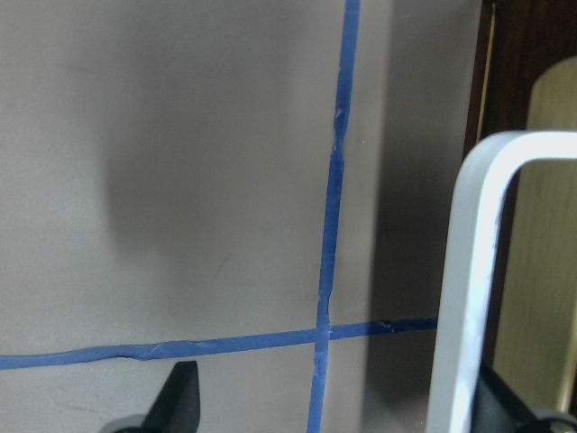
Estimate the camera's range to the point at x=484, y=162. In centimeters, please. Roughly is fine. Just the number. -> 16
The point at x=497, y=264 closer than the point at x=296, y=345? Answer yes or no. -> Yes.
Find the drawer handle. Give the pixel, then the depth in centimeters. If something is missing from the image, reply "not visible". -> x=478, y=270, 15 centimeters
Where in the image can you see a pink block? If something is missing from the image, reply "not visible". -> not visible
